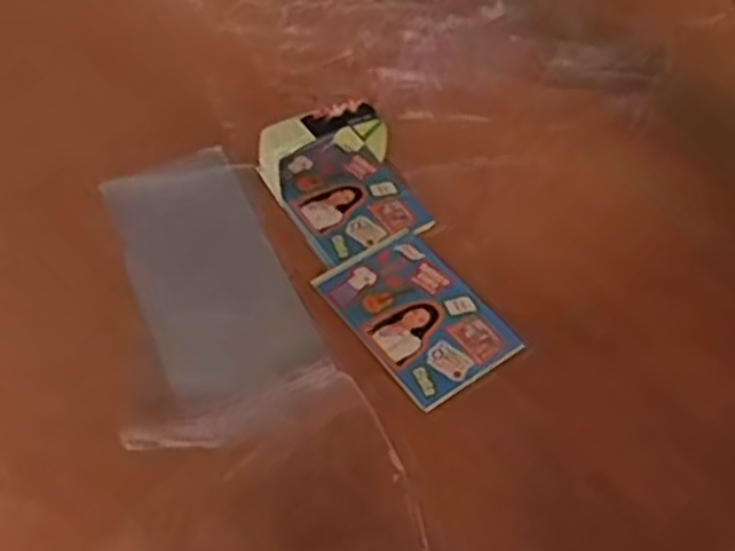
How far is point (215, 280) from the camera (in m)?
0.407
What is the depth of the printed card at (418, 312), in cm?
39.5
